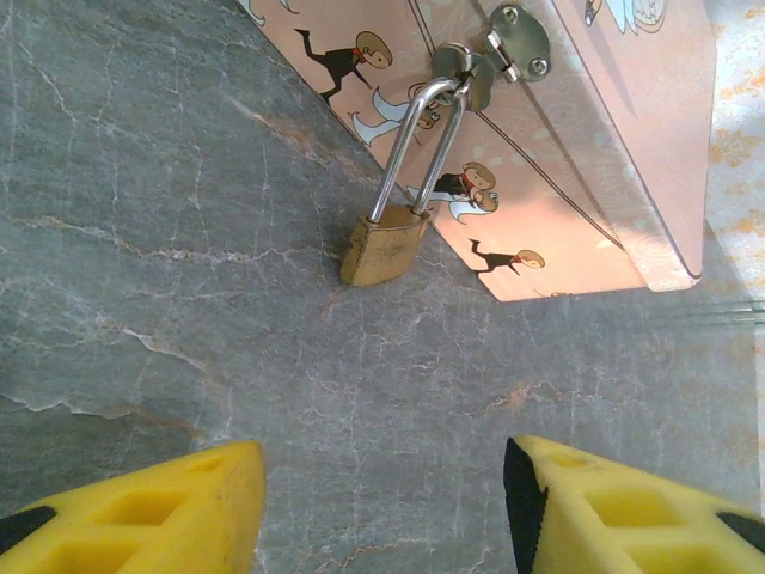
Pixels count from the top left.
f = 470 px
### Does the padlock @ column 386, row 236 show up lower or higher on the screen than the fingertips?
The padlock @ column 386, row 236 is higher in the photo.

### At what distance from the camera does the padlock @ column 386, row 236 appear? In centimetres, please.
Close to 15.6 centimetres.

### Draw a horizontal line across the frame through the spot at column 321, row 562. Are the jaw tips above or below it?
The jaw tips appear above the spot at column 321, row 562 in the frame.

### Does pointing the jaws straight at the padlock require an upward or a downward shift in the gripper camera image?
Needs to go up.

